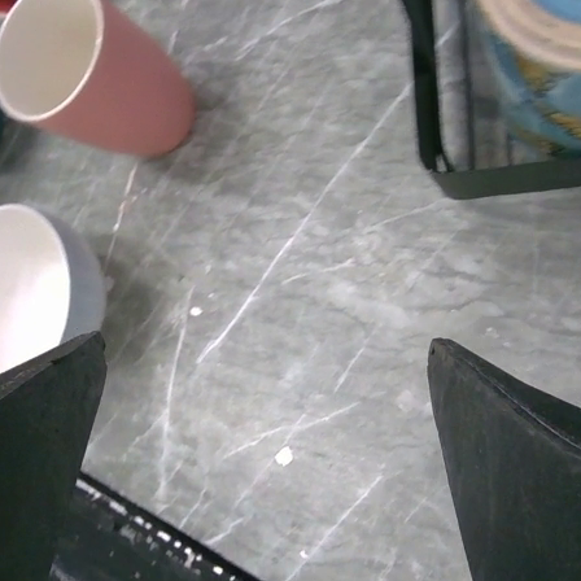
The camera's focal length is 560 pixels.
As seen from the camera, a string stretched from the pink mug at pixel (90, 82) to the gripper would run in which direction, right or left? right
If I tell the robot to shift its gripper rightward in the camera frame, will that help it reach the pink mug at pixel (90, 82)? no
